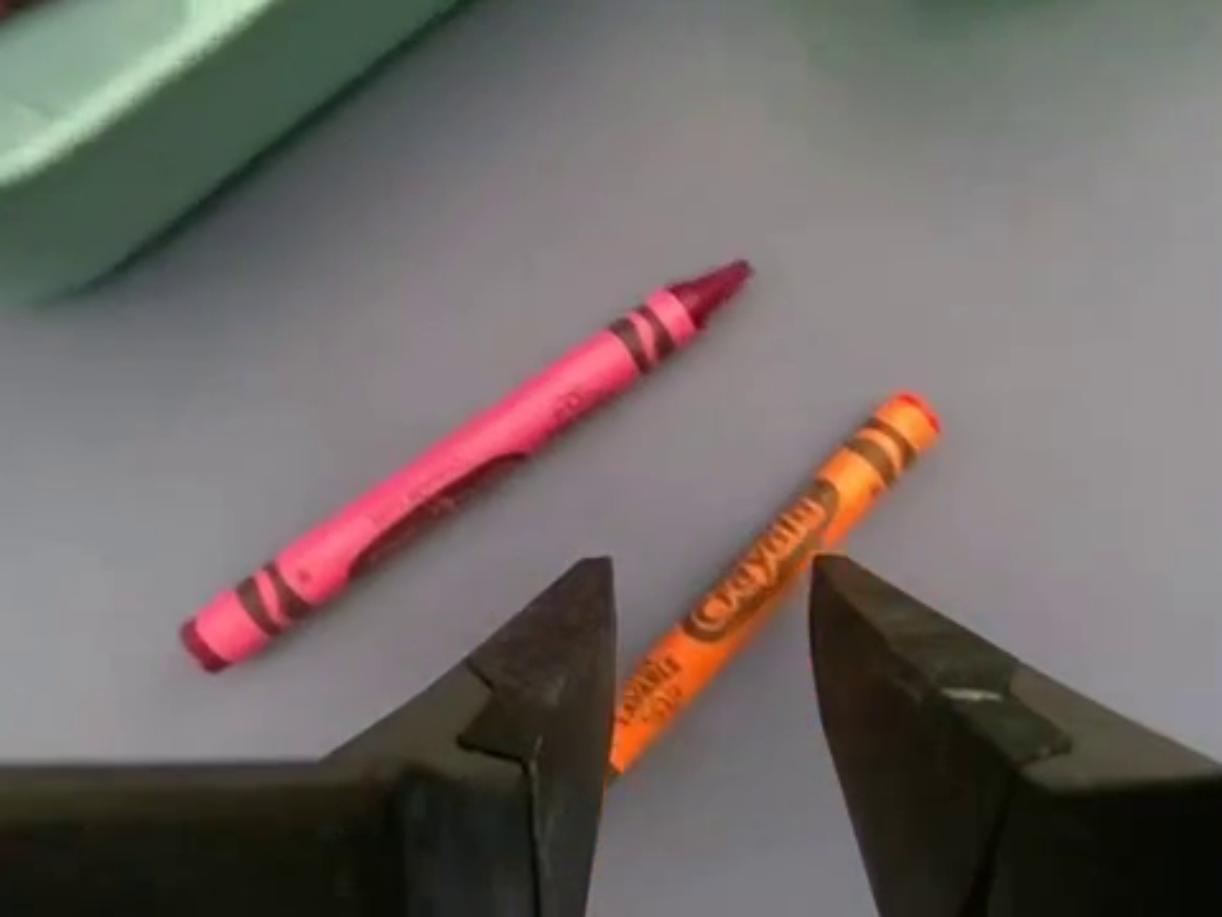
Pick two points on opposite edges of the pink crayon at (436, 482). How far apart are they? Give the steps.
Actual size ≈ 9.4 cm
Edge pixels: (194, 655), (744, 263)
Size in the image = sqrt((744 - 194)^2 + (655 - 263)^2) = 675 px
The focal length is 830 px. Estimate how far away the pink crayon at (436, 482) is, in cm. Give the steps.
Depth = focal length * actual size / size in the image = 830 * 9.4 / 675 = 11.6 cm
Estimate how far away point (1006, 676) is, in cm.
7.0
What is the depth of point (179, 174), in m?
0.106
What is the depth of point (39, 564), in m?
0.111
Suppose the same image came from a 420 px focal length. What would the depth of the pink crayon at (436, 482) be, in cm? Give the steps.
Depth = focal length * actual size / size in the image = 420 * 9.4 / 675 = 5.8 cm
